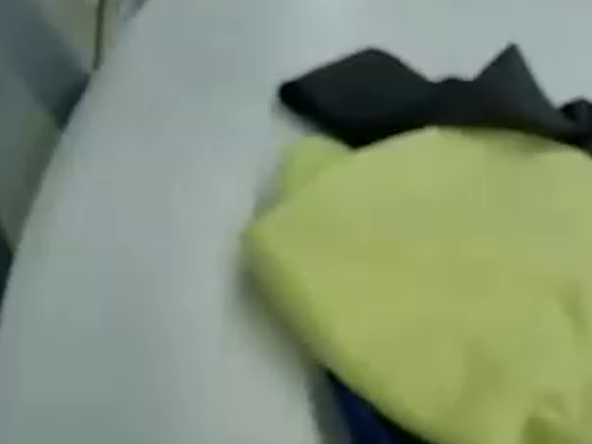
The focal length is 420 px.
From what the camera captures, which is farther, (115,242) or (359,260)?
(115,242)

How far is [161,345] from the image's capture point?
0.159 metres

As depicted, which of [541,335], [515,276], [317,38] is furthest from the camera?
[317,38]

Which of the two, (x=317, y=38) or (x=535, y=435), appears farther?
(x=317, y=38)

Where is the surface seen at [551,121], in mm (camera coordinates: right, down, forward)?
(170, -75, 242)

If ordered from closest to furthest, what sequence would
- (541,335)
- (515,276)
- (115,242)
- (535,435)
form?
(535,435)
(541,335)
(515,276)
(115,242)

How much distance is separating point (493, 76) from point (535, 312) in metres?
0.158

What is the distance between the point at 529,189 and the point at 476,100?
6.3 cm

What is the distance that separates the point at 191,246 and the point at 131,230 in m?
0.034

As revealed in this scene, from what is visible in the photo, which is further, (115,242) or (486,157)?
(486,157)

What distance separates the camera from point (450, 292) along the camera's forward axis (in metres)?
0.155

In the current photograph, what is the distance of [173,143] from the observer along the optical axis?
23.3 cm

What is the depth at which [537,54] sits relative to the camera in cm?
36.4

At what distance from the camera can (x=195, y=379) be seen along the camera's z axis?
15.1cm

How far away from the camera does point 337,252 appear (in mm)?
159

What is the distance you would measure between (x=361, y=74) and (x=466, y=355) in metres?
0.209

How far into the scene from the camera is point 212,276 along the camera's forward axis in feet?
0.592

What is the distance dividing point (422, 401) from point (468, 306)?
0.045 m

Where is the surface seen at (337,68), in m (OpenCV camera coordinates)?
(0.025, -0.109, 0.279)

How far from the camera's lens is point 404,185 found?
0.615 ft

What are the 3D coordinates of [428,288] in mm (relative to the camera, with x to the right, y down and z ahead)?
(52, 26, 156)

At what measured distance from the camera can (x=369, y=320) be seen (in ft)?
0.478

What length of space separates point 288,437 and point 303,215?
85 mm
